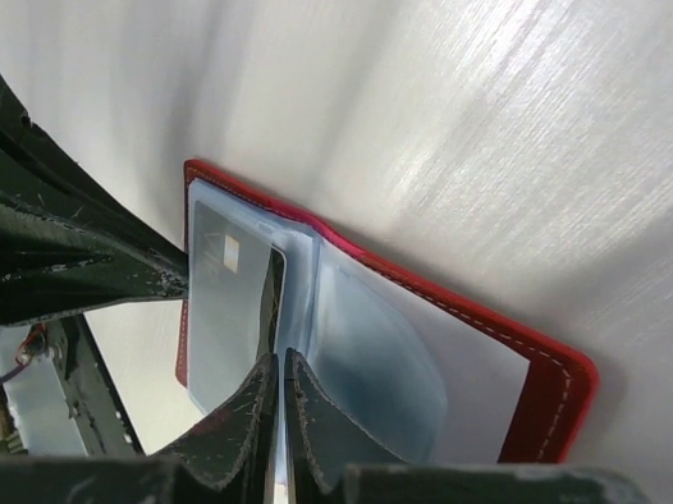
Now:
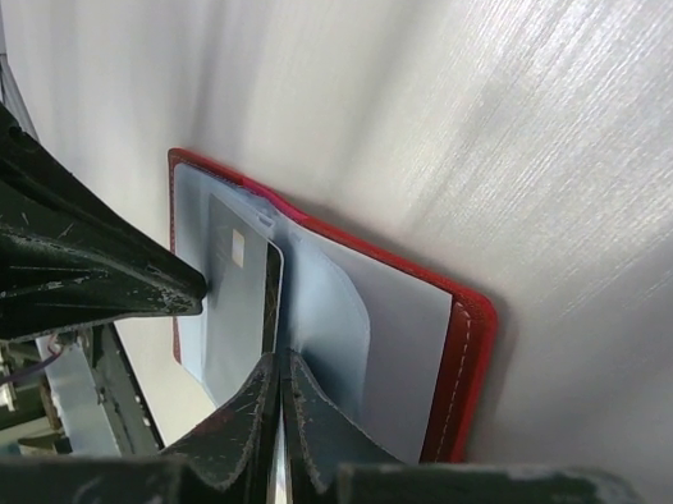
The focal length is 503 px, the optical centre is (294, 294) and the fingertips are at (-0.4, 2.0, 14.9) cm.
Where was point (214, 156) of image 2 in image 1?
[223, 166]
